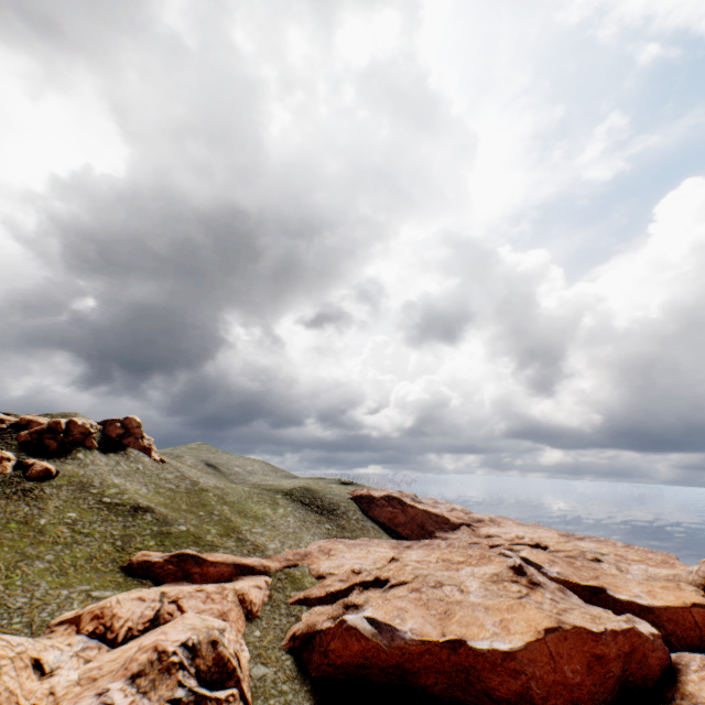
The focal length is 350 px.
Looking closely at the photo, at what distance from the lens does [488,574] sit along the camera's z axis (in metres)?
52.9

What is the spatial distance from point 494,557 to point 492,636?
27062 millimetres

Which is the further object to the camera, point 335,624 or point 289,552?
point 289,552

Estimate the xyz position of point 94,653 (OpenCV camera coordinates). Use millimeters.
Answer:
(-21446, 25013, 29266)

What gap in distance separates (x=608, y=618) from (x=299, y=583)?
37650 millimetres

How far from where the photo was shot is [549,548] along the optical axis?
227 ft

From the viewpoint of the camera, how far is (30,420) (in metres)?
64.4

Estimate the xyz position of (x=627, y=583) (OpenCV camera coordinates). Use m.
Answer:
(44.05, 36.99, 56.50)

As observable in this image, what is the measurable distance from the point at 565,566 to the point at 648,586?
10.9 meters

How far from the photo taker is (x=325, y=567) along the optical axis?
5194 centimetres

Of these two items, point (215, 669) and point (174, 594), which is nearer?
point (215, 669)

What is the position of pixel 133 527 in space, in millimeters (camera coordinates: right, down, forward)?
(-31500, 25153, 50781)

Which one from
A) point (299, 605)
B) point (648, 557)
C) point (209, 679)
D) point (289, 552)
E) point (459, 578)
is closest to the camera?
point (209, 679)

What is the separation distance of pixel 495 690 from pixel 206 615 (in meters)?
28.8

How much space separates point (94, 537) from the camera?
4625 centimetres

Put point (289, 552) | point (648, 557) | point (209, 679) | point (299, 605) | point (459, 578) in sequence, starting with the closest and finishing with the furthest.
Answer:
point (209, 679), point (299, 605), point (459, 578), point (289, 552), point (648, 557)

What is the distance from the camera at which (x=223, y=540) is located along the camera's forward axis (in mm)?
54000

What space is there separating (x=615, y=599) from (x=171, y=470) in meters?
79.9

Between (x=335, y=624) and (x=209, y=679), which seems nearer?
(x=209, y=679)

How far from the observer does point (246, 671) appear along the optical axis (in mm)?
32312

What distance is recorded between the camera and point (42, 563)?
3875 cm

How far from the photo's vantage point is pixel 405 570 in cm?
4791

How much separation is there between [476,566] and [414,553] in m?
10.4
